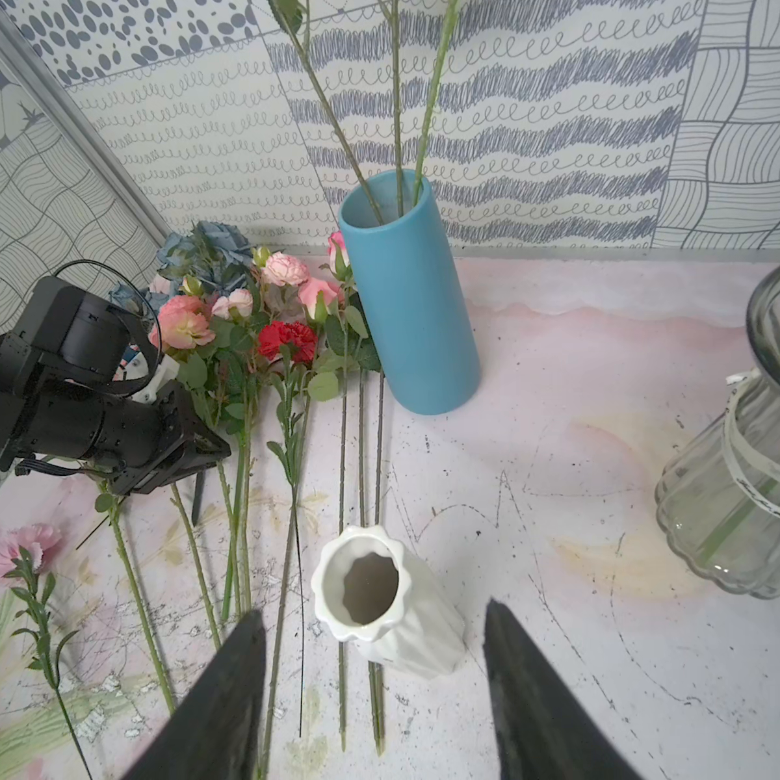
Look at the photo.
Query: First claim: the white vase at (x=403, y=613) is not nearer the camera than the red carnation. Second claim: the red carnation is not nearer the camera than the white vase at (x=403, y=613). Which is mistaken, the first claim or the second claim?
Result: the first claim
Query: To touch the white vase at (x=403, y=613), would the camera have to travel farther than the blue vase at (x=398, y=253) is from it?
Result: no
Query: Viewed upside down, would the red carnation look lower in the photo than the white vase at (x=403, y=613)?
Result: yes
Query: If a horizontal line sweeps down the photo from its top edge, which would it touch first, the red carnation or the white vase at (x=403, y=613)?
Result: the red carnation
Query: If the gripper shifted slightly right, as seen from its camera, would its distance to the red carnation become larger or smaller?
Result: larger
Query: Under the rule 'ignore the blue vase at (x=398, y=253) unless it is the farther of it and the red carnation from the lens', is the blue vase at (x=398, y=253) ignored?
Result: yes
